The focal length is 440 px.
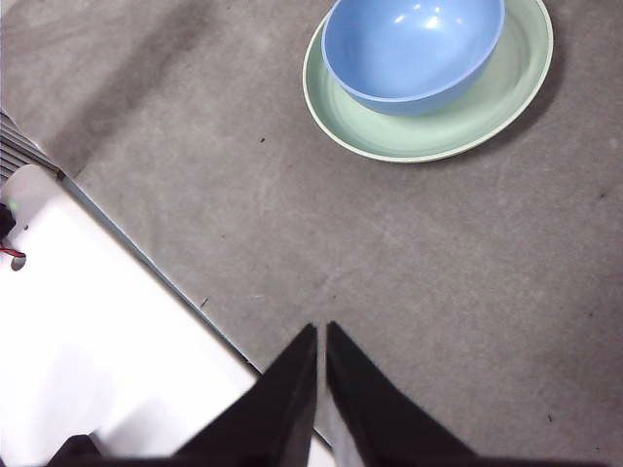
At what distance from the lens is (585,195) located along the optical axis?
0.310 m

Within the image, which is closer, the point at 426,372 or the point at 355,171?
the point at 426,372

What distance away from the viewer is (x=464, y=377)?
0.966 ft

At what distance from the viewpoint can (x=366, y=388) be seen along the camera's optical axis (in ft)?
0.280

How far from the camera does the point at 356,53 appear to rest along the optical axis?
0.384m

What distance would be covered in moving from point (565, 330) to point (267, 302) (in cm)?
21.3

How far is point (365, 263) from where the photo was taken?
1.120 feet

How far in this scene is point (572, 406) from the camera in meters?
0.272

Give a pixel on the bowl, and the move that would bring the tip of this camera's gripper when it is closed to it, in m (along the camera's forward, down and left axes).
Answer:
[414,50], offset (0.263, -0.189, -0.082)

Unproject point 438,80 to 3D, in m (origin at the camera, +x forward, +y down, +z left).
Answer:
(0.369, -0.128, -0.100)

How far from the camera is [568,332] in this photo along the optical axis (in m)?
0.286

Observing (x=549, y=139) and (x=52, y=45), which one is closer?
(x=549, y=139)

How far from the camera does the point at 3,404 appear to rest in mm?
394

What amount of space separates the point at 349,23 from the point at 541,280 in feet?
0.845

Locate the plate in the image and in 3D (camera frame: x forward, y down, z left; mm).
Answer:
[428,136], at (357, -78, -89)

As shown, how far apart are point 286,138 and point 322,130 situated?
0.034 m

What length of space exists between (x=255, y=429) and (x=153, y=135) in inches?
16.97

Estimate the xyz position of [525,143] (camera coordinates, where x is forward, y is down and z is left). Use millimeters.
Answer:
(336, -68, -157)
